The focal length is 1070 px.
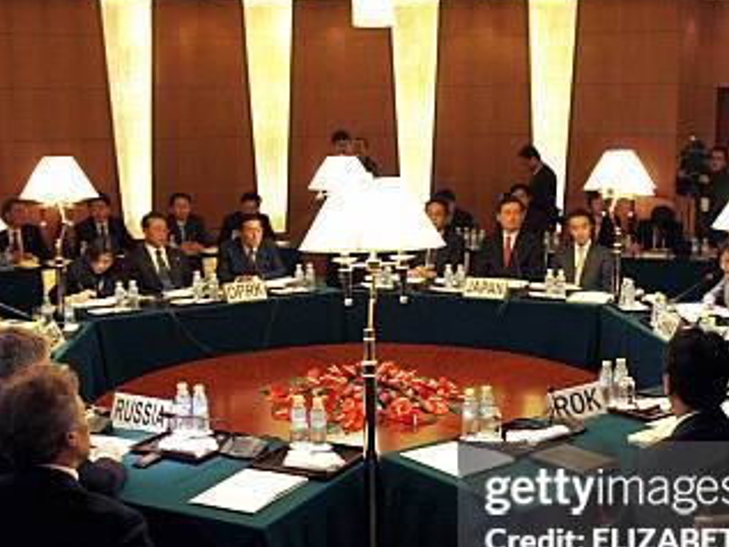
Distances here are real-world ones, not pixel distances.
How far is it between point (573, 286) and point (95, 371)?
302cm

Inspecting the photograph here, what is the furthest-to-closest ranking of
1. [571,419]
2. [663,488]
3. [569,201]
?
1. [569,201]
2. [571,419]
3. [663,488]

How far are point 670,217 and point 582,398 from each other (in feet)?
18.3

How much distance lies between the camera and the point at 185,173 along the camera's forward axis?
11141mm

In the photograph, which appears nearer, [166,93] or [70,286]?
[70,286]

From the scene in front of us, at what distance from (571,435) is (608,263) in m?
3.29

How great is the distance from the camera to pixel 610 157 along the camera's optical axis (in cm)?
648

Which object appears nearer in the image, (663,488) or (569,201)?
(663,488)

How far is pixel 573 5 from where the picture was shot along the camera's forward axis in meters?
11.2

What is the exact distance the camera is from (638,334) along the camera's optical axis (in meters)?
5.72

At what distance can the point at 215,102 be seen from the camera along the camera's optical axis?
11.2m

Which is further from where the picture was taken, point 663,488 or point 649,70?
point 649,70

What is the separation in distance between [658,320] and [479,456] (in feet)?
7.65

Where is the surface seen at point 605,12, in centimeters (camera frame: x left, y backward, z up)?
(-240, -1092, 259)

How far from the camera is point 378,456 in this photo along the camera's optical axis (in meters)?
3.60

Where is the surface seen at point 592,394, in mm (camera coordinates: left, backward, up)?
(-867, -4073, -462)

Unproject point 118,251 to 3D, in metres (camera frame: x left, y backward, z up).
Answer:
(2.03, -8.78, 0.18)

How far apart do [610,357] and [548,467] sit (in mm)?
2862

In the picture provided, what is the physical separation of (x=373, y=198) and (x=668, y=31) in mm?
8042

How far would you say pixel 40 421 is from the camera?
2.40 meters

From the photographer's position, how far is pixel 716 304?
20.1 feet

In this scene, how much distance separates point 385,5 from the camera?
4.60 metres

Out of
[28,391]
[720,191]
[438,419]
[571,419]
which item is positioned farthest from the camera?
[720,191]
